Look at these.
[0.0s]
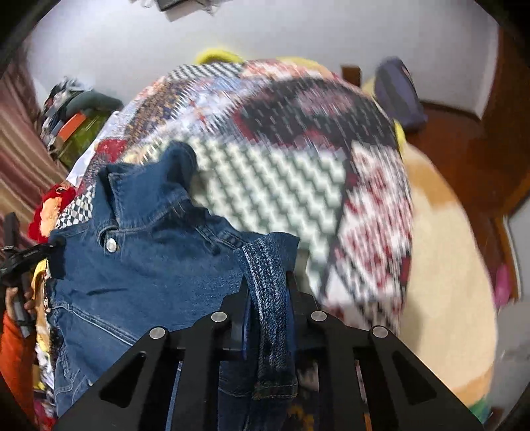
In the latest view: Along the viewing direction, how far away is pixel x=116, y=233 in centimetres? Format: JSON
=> {"answer_cm": 19.5}
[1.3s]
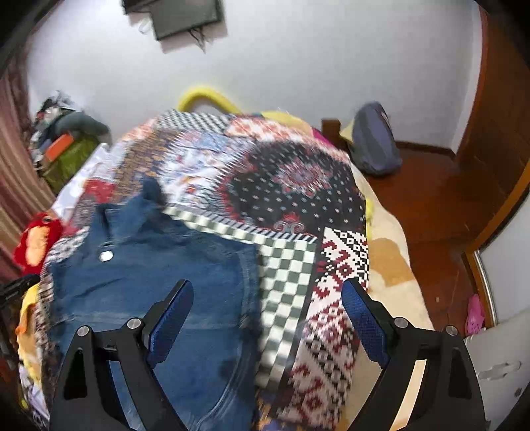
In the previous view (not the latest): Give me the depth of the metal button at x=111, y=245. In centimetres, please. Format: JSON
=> {"answer_cm": 19.2}
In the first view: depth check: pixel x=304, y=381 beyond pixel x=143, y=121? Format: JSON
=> {"answer": false}
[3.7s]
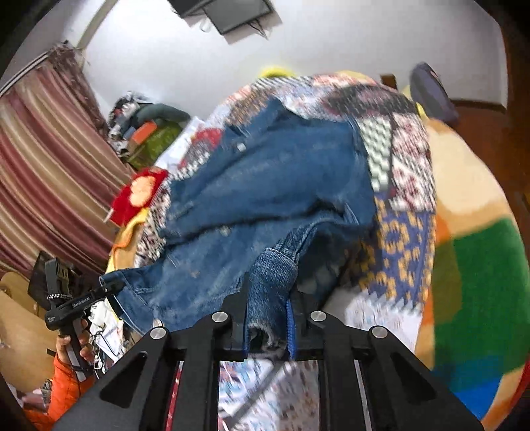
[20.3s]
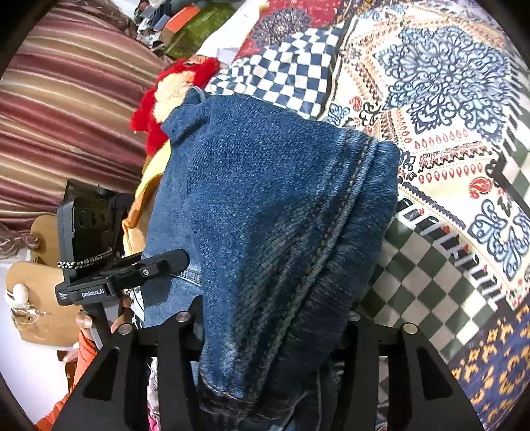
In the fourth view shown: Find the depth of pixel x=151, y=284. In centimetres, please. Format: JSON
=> {"answer_cm": 15.8}
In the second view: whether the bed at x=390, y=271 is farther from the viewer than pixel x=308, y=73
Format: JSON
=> {"answer": false}
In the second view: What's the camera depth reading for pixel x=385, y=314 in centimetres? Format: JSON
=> {"answer_cm": 6.9}
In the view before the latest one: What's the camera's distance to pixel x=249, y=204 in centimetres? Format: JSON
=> {"answer_cm": 33.4}
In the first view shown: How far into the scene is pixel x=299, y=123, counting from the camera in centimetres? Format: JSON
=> {"answer_cm": 25.3}
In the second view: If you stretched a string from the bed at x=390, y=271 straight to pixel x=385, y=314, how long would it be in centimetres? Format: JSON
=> {"answer_cm": 19.1}
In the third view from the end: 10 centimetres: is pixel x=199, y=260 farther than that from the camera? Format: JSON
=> {"answer": true}
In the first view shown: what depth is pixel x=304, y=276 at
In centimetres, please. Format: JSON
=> {"answer_cm": 16.1}
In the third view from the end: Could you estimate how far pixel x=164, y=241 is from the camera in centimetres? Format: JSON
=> {"answer_cm": 25.0}
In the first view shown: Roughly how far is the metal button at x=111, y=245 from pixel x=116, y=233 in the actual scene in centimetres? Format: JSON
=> {"answer_cm": 1.6}
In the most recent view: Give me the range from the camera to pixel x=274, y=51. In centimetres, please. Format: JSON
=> {"answer_cm": 18.0}
